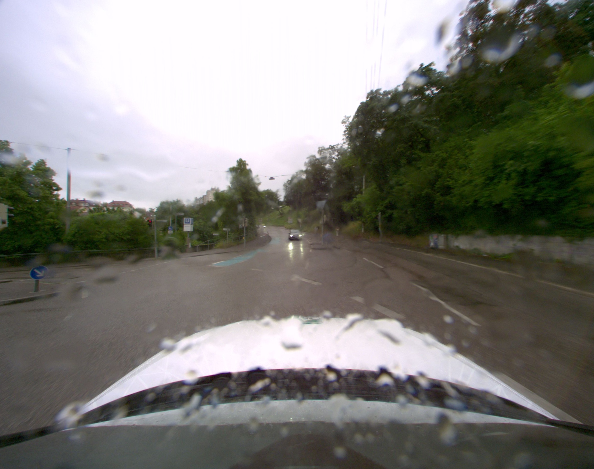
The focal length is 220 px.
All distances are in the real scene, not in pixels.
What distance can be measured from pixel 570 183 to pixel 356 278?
27.6 feet

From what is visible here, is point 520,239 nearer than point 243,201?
Yes

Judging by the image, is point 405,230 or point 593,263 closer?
point 593,263

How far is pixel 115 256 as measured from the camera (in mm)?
18307

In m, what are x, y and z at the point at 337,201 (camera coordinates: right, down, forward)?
(6.82, -5.94, 42.18)

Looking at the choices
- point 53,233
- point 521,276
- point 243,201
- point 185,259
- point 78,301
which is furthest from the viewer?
point 243,201

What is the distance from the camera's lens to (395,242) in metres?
22.8

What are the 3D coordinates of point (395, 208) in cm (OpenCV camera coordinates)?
(1032, -265, 2423)

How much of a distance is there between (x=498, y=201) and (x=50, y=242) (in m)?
31.2

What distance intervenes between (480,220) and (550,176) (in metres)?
3.72

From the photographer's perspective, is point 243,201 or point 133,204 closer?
point 133,204

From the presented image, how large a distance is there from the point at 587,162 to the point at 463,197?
19.0 feet

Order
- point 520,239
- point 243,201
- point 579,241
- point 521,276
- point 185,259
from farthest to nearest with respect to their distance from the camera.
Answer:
1. point 243,201
2. point 185,259
3. point 520,239
4. point 579,241
5. point 521,276

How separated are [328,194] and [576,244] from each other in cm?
4433

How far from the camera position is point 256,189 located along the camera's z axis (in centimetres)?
3227

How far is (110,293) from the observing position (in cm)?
644

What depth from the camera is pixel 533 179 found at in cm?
889

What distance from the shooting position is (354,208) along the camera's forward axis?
104 feet

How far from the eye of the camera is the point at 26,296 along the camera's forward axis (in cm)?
628

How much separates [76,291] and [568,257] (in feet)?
55.1

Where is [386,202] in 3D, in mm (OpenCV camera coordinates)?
(9137, -3293, 23784)

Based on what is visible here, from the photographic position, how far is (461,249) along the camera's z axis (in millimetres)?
14244

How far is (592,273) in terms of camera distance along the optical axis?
6.87 m
